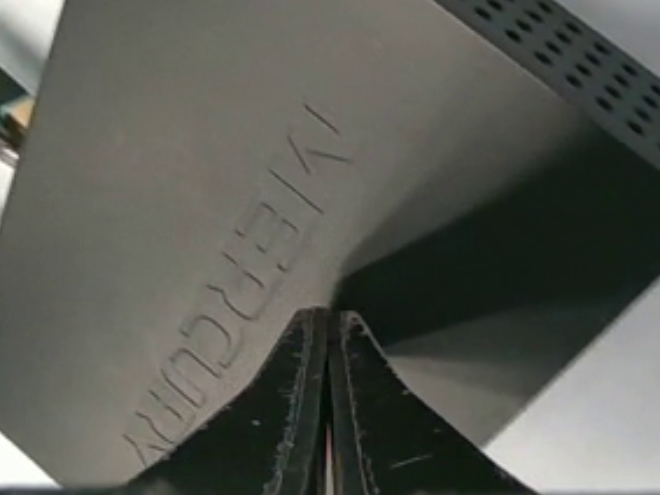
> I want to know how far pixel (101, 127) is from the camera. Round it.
The depth is 16 centimeters.
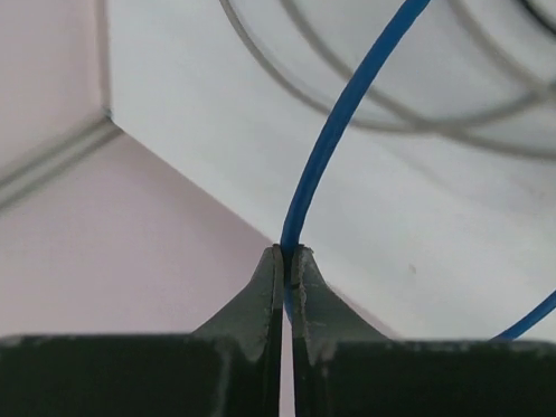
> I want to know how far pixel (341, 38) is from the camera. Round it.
The depth is 29 centimeters.
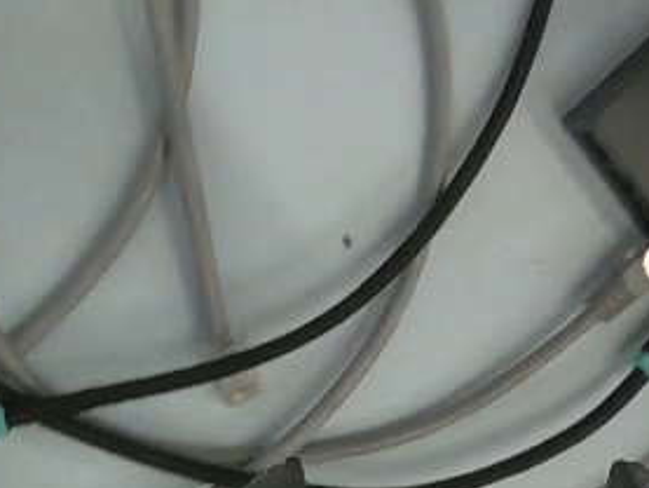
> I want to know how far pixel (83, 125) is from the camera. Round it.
The depth is 28 centimeters.
